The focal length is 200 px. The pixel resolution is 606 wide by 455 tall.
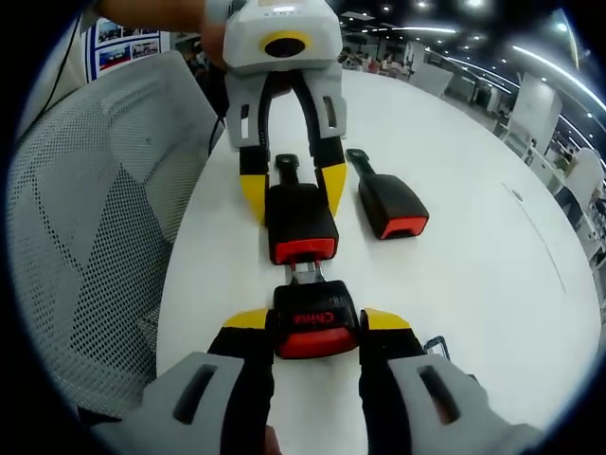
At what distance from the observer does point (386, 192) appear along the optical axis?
17.4 cm

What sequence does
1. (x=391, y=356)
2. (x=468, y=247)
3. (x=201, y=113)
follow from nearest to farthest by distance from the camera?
(x=391, y=356) < (x=468, y=247) < (x=201, y=113)

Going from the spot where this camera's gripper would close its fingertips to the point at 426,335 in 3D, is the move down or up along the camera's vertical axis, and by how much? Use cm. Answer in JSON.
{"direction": "down", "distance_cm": 2.4}

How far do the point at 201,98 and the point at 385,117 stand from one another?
0.38 metres

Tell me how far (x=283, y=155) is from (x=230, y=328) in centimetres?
19.2

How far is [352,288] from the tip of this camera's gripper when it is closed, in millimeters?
42

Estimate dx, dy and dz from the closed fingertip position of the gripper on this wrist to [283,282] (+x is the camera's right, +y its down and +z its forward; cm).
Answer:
(-2.3, -2.0, 2.5)

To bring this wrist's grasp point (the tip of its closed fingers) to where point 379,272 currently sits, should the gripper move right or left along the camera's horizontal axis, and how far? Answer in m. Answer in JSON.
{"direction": "right", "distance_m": 0.056}

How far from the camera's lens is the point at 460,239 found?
0.19 meters

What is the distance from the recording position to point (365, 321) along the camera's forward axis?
9.6 cm

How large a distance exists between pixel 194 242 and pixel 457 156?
1.529 ft

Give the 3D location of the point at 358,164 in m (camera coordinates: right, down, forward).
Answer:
(0.062, -0.079, 0.236)

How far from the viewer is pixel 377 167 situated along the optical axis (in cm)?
24.7

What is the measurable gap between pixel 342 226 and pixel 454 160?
11.91 inches

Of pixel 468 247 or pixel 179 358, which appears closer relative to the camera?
pixel 179 358

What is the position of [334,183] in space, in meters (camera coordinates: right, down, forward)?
(0.022, -0.037, 0.164)

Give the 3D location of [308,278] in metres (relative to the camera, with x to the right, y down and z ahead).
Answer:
(0.000, 0.035, 0.137)

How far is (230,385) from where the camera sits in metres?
0.04

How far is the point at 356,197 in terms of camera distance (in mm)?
214

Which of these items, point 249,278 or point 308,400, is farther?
point 249,278

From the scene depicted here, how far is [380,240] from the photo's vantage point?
0.601 feet

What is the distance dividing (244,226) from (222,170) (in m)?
0.10

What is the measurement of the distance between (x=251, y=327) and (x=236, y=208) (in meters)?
0.14

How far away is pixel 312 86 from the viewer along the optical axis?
12.3cm

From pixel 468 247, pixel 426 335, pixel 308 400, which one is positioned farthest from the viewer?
pixel 468 247

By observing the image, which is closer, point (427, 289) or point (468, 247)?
point (427, 289)

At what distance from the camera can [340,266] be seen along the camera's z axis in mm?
163
